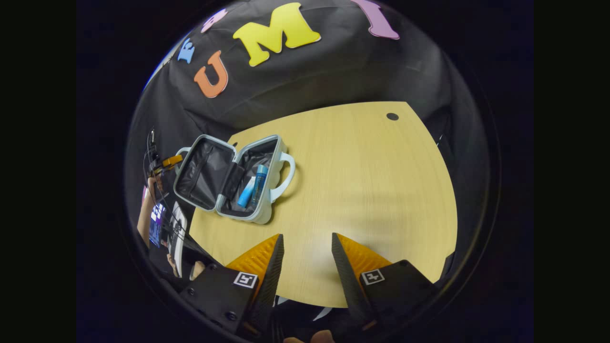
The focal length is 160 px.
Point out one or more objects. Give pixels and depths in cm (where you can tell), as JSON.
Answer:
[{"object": "handle", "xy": [286, 174]}, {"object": "wooden table", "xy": [371, 190], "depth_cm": 33.5}, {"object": "suitcase", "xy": [233, 179]}]

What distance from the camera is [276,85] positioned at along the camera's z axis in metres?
0.589

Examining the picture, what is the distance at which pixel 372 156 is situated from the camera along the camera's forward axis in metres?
0.395

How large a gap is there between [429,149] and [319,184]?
0.355 metres

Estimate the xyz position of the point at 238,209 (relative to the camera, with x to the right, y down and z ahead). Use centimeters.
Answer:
(-23.4, 13.9, 47.1)

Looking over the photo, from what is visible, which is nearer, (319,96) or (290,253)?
(290,253)

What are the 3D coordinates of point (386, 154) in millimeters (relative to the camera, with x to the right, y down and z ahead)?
(226, -63, 379)

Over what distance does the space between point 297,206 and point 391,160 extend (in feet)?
0.950

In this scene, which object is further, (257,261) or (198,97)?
(198,97)

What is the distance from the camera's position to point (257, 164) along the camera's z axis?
1.845ft

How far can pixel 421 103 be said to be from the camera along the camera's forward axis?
49.1cm

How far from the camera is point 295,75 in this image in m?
0.526

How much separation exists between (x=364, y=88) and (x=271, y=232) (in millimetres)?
711

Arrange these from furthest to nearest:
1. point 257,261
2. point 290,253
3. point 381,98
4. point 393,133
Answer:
point 381,98 > point 393,133 > point 290,253 > point 257,261

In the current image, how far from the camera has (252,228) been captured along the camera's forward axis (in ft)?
1.335

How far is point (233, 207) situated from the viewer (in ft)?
1.599

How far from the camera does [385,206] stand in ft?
0.980

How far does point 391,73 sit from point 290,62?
43.1cm
